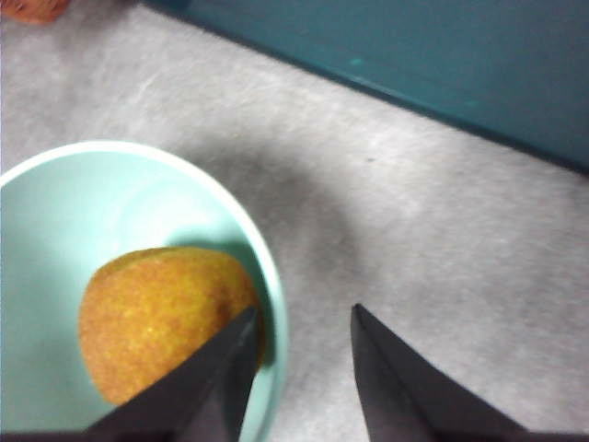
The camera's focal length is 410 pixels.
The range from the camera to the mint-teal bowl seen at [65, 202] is 14.3 cm.
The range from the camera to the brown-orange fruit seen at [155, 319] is 11.2 cm.
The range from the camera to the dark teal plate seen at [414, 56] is 16.7 cm.
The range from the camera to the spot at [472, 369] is 15.1 cm.
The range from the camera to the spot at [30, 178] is 12.7 cm.
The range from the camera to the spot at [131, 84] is 19.3 cm.
